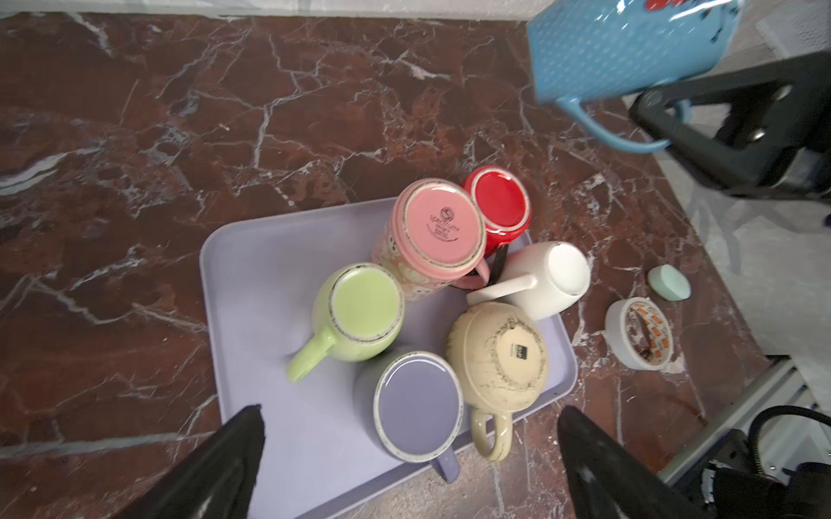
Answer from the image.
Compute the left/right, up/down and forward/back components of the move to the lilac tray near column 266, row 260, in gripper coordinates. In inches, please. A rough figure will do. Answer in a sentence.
Move 6 in to the left, 2 in down and 8 in forward.

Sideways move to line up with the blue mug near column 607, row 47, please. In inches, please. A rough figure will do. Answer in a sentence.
The horizontal offset in the image from the tool tip to the blue mug near column 607, row 47 is 5 in to the right.

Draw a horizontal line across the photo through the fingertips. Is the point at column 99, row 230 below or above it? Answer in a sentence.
In the photo, the point at column 99, row 230 is above the fingertips.

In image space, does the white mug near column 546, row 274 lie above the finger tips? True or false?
True.

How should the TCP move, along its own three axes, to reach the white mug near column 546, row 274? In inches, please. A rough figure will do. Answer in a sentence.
It's 5 in to the right, 2 in down and 7 in forward in the gripper's frame.

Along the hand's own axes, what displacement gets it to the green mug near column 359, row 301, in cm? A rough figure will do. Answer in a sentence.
Move the gripper 4 cm to the left, 4 cm down and 12 cm forward.

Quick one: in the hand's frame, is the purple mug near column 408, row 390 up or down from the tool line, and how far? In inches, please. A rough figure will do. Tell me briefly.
It's 4 in down.

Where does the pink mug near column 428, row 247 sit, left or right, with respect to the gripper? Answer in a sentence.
In the photo, the pink mug near column 428, row 247 is found to the right of the gripper.

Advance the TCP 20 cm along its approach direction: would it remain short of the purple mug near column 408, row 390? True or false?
False

